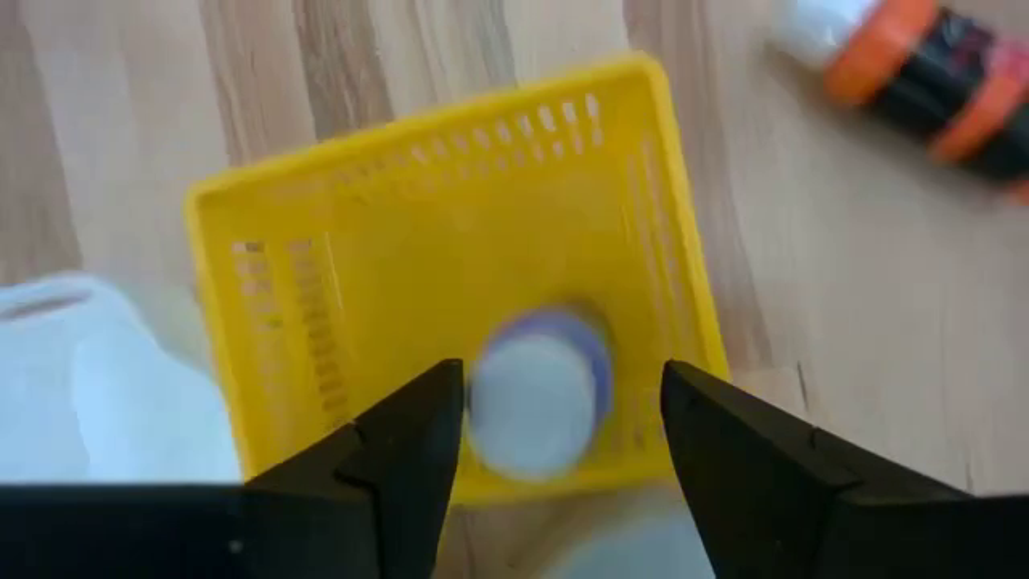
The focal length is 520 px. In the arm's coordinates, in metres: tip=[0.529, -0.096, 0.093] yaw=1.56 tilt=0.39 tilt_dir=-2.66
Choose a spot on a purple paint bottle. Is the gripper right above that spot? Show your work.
Purple paint bottle: pixel (539, 386)
Spot straight below the gripper: (565, 381)
Gap right in the image ≈ -0.004 m
Gap up in the image ≈ 0.000 m
Image right, in the arm's axes = (cos(yaw), sin(yaw)) = (cos(1.56), sin(1.56)) = (0.011, 1.000)
Image up, in the arm's axes = (-sin(yaw), cos(yaw)) = (-1.000, 0.011)
Move = gap right × image right + gap up × image up = -0.004 × (0.011, 1.000) + 0.000 × (-1.000, 0.011) = (0.000, -0.004) m
New position = tip + move = (0.529, -0.096) + (0.000, -0.004) = (0.529, -0.100) m
Length of the move = √(0.000² + (-0.004)²) = 0.004 m
Lined up (within 0.02 m)? 0.004 < 0.02, so yes
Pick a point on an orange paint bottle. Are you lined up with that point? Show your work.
Orange paint bottle: pixel (909, 65)
Spot straight below the gripper: (565, 381)
Gap right in the image ≈ 0.094 m
Gap up in the image ≈ 0.083 m
Image right, in the arm's axes = (cos(yaw), sin(yaw)) = (cos(1.56), sin(1.56)) = (0.011, 1.000)
Image up, in the arm's axes = (-sin(yaw), cos(yaw)) = (-1.000, 0.011)
Move = gap right × image right + gap up × image up = 0.094 × (0.011, 1.000) + 0.083 × (-1.000, 0.011) = (-0.082, 0.095) m
New position = tip + move = (0.529, -0.096) + (-0.082, 0.095) = (0.447, -0.001) m
Length of the move = √((-0.082)² + 0.095²) = 0.125 m
Lined up (within 0.02 m)? 0.125 ≥ 0.02, so no
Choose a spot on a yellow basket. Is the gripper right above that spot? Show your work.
Yellow basket: pixel (275, 322)
Spot straight below the gripper: (565, 381)
Gap right in the image ≈ -0.110 m
Gap up in the image ≈ 0.006 m
Image right, in the arm's axes = (cos(yaw), sin(yaw)) = (cos(1.56), sin(1.56)) = (0.011, 1.000)
Image up, in the arm's axes = (-sin(yaw), cos(yaw)) = (-1.000, 0.011)
Move = gap right × image right + gap up × image up = -0.110 × (0.011, 1.000) + 0.006 × (-1.000, 0.011) = (-0.007, -0.110) m
New position = tip + move = (0.529, -0.096) + (-0.007, -0.110) = (0.522, -0.206) m
Length of the move = √((-0.007)² + (-0.110)²) = 0.110 m
Lined up (within 0.02 m)? 0.110 ≥ 0.02, so no
